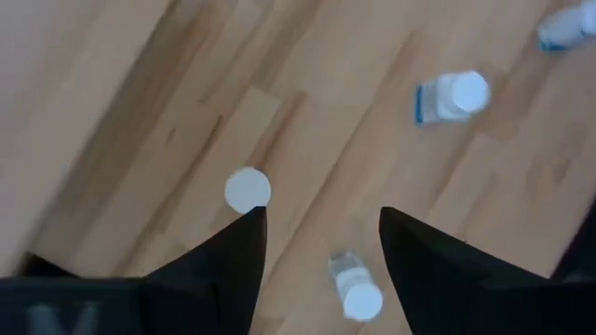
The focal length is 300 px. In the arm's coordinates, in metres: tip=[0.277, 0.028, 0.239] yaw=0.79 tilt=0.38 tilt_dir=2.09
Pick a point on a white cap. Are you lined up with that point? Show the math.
White cap: pixel (247, 184)
Spot straight below the gripper: (286, 189)
Offset right in the picture ≈ -0.042 m
Offset up in the picture ≈ 0.009 m
Picture right, in the arm's axes = (cos(yaw), sin(yaw)) = (cos(0.79), sin(0.79)) = (0.704, 0.710)
Picture up, in the arm's axes = (-sin(yaw), cos(yaw)) = (-0.710, 0.704)
Move = offset right * picture right + offset up * picture up = -0.042 * (0.704, 0.710) + 0.009 * (-0.710, 0.704) = (-0.036, -0.023) m
Target = tip + move = (0.277, 0.028) + (-0.036, -0.023) = (0.241, 0.005) m
Length of the move = sqrt((-0.036)^2 + (-0.023)^2) = 0.043 m
Lined up (within 0.02 m)? 0.043 >= 0.02, so no
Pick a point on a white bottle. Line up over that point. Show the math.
White bottle: pixel (360, 296)
Spot straight below the gripper: (286, 189)
Offset right in the picture ≈ 0.068 m
Offset up in the picture ≈ -0.101 m
Picture right, in the arm's axes = (cos(yaw), sin(yaw)) = (cos(0.79), sin(0.79)) = (0.704, 0.710)
Picture up, in the arm's axes = (-sin(yaw), cos(yaw)) = (-0.710, 0.704)
Move = offset right * picture right + offset up * picture up = 0.068 * (0.704, 0.710) + (-0.101) * (-0.710, 0.704) = (0.120, -0.023) m
Target = tip + move = (0.277, 0.028) + (0.120, -0.023) = (0.397, 0.005) m
Length of the move = sqrt(0.120^2 + (-0.023)^2) = 0.122 m
Lined up before the move (within 0.02 m)? 0.122 >= 0.02, so no
